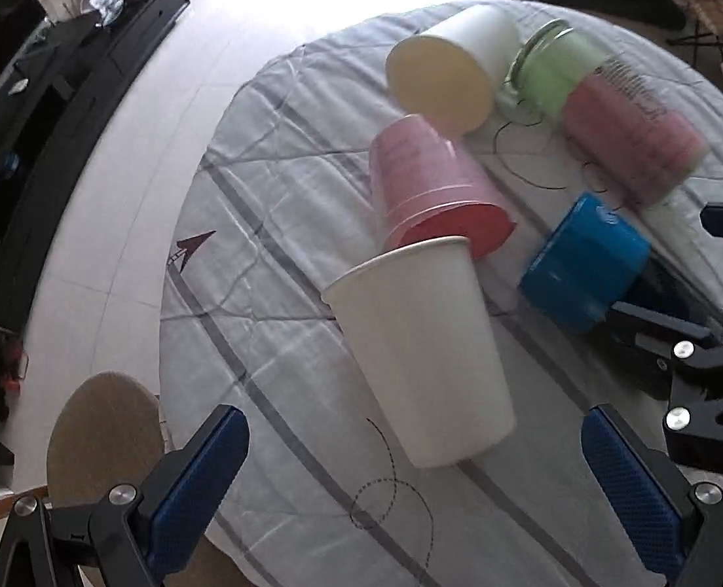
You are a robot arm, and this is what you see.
Compared with the white paper cup at 422,346, is the bench at 105,440 closer to the camera? no
Estimate the distance that separates the bench at 105,440 and the white paper cup at 422,346. approx. 56.7 cm
Is the point at 557,377 set back farther from the camera than the point at 673,389? yes
Which one is more distant from the lens: the point at 253,180 or the point at 564,440? the point at 253,180
Which one's nearer, the point at 356,161 or the point at 123,127? the point at 356,161
Camera distance of the point at 212,33? approx. 132.6 cm
Please determine how far apart the point at 253,180 and the point at 356,161 are. approx. 6.8 cm
For the log: distance between the point at 564,440 and the point at 557,377? approx. 3.6 cm
